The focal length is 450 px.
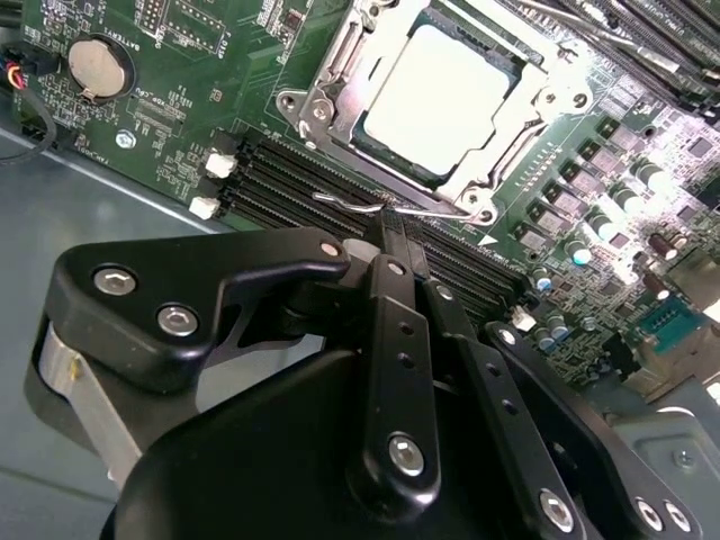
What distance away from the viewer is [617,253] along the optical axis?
0.657 feet

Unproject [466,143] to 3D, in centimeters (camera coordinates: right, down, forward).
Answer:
(4.1, -4.7, 16.9)

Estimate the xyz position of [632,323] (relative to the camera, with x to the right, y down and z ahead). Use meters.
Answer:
(0.138, 0.028, 0.222)

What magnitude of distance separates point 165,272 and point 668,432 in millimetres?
206

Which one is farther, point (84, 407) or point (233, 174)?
point (233, 174)

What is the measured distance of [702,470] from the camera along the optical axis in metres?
0.17

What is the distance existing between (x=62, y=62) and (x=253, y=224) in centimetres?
9.3

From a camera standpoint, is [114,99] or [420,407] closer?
[420,407]

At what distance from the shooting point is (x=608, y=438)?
3.65 inches

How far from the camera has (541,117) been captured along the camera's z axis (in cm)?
16.4

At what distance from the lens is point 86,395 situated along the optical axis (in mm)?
70

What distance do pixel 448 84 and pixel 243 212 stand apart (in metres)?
0.10

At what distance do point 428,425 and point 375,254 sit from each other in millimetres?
68

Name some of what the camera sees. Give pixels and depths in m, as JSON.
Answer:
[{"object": "cpu", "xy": [443, 96], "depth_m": 0.159}, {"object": "green motherboard", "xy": [192, 68], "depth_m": 0.165}]

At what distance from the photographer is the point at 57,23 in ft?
0.52

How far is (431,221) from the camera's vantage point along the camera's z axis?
0.20 metres

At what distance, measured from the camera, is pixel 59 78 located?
16.9 centimetres

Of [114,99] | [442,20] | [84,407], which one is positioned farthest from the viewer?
[114,99]
